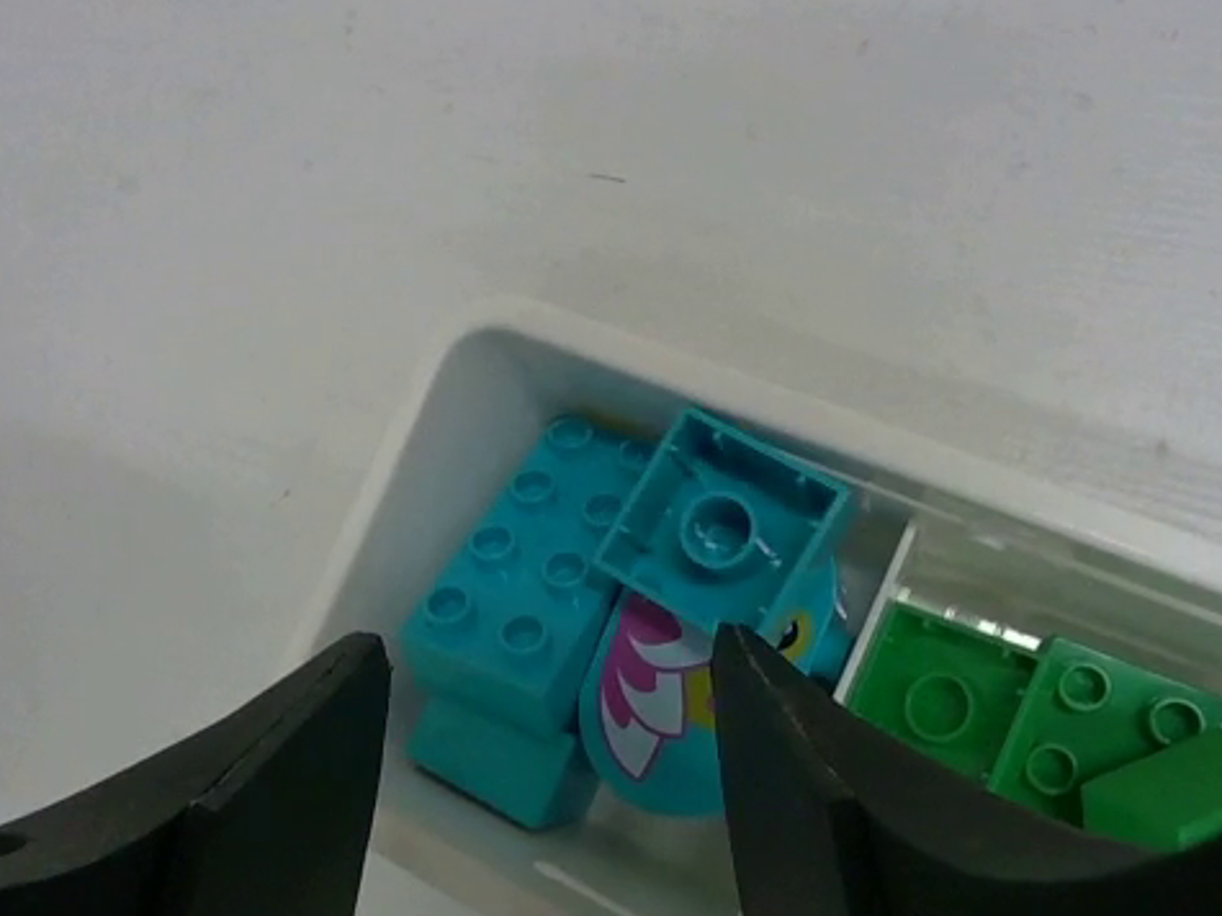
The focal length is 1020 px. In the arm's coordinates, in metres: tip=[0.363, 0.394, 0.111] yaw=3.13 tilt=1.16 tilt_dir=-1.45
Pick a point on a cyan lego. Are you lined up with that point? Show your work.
Cyan lego: at (724, 526)
Where the gripper would land if lowered straight down: (626, 680)
Gap right in the image ≈ 0.023 m
Gap up in the image ≈ 0.023 m
Image right, in the arm's axes = (cos(yaw), sin(yaw)) = (cos(3.13), sin(3.13)) = (-1.000, 0.012)
Image up, in the arm's axes = (-sin(yaw), cos(yaw)) = (-0.012, -1.000)
Move = gap right × image right + gap up × image up = 0.023 × (-1.000, 0.012) + 0.023 × (-0.012, -1.000) = (-0.023, -0.023) m
Goal = tip + move = (0.363, 0.394) + (-0.023, -0.023) = (0.340, 0.371) m
Length of the move = √((-0.023)² + (-0.023)²) = 0.033 m
Lined up (within 0.02 m)? 0.033 ≥ 0.02, so no
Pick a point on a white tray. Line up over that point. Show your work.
White tray: at (626, 896)
Where the gripper would land if lowered straight down: (626, 680)
Gap right in the image ≈ -0.002 m
Gap up in the image ≈ -0.038 m
Image right, in the arm's axes = (cos(yaw), sin(yaw)) = (cos(3.13), sin(3.13)) = (-1.000, 0.012)
Image up, in the arm's axes = (-sin(yaw), cos(yaw)) = (-0.012, -1.000)
Move = gap right × image right + gap up × image up = -0.002 × (-1.000, 0.012) + (-0.038) × (-0.012, -1.000) = (0.002, 0.038) m
Goal = tip + move = (0.363, 0.394) + (0.002, 0.038) = (0.365, 0.432) m
Length of the move = √(0.002² + 0.038²) = 0.038 m
Lined up before moving (within 0.02 m)? 0.038 ≥ 0.02, so no
